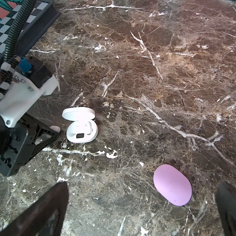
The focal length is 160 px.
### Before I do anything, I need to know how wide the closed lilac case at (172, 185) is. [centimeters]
About 4.1 cm.

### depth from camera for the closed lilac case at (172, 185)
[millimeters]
About 231 mm.

